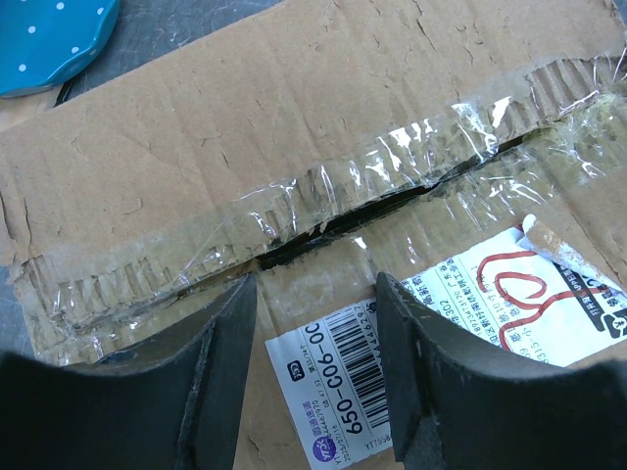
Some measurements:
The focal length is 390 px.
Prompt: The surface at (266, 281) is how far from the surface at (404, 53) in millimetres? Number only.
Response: 102

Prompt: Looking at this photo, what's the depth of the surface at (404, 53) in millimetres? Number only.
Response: 147

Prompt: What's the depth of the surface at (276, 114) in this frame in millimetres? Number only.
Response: 147

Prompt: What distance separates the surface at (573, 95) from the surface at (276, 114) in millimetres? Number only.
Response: 111

